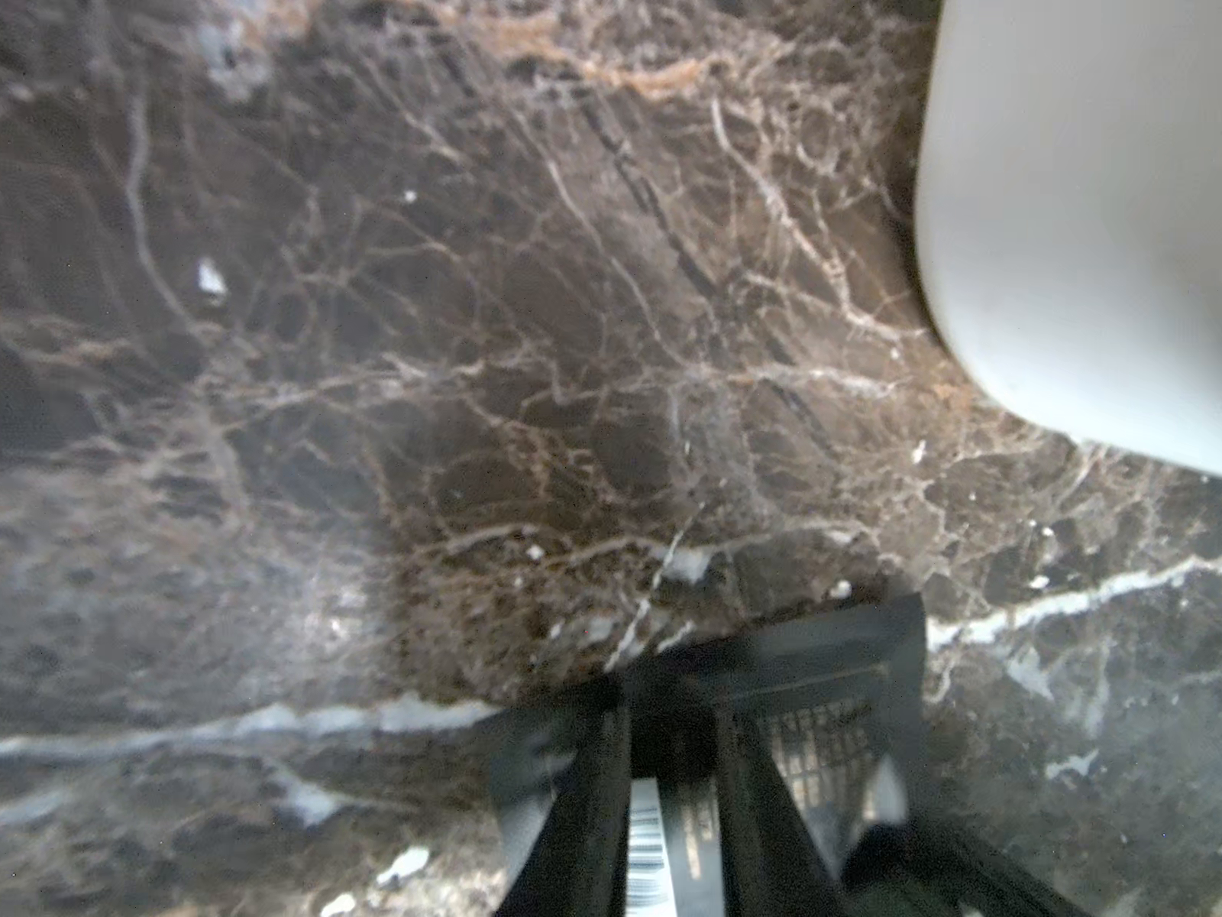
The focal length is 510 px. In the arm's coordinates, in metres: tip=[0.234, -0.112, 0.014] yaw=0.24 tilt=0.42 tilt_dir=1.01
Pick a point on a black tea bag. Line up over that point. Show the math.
Black tea bag: at (833, 675)
Where the gripper would land: (672, 736)
Gap right in the picture: about 0.034 m
Gap up in the picture: about 0.005 m
Picture right, in the arm's axes = (cos(yaw), sin(yaw)) = (cos(0.24), sin(0.24)) = (0.971, 0.238)
Picture up, in the arm's axes = (-sin(yaw), cos(yaw)) = (-0.238, 0.971)
Move = gap right * picture right + gap up * picture up = 0.034 * (0.971, 0.238) + 0.005 * (-0.238, 0.971) = (0.032, 0.013) m
Target = tip + move = (0.234, -0.112) + (0.032, 0.013) = (0.266, -0.099) m
Length of the move = sqrt(0.032^2 + 0.013^2) = 0.035 m
Lined up already (within 0.02 m)? 0.035 >= 0.02, so no
